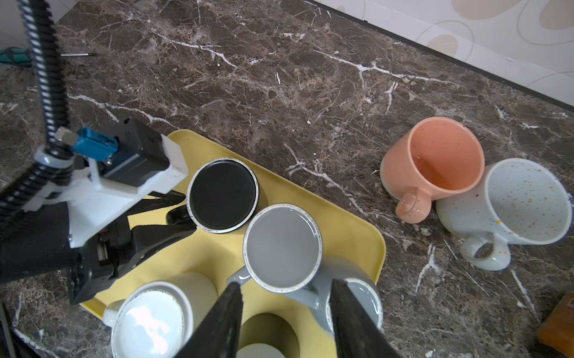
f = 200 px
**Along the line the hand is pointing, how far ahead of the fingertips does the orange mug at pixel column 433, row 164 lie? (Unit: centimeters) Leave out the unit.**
21.6

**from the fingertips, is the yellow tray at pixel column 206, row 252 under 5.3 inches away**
no

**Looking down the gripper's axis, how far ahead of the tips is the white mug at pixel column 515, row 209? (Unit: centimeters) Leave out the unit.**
15.6

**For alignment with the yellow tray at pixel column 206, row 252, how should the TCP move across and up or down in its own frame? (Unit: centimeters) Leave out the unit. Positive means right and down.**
[-11.5, +13.8]

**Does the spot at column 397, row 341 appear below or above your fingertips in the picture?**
below

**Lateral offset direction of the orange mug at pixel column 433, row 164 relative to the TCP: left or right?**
right

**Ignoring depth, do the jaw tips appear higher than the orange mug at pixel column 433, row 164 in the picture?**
no

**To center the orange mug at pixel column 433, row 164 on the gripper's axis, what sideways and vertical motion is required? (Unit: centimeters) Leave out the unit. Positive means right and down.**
[+22.7, +3.4]

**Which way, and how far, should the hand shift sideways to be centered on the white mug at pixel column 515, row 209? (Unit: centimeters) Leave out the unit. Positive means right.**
+30.9

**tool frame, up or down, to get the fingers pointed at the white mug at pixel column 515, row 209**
down

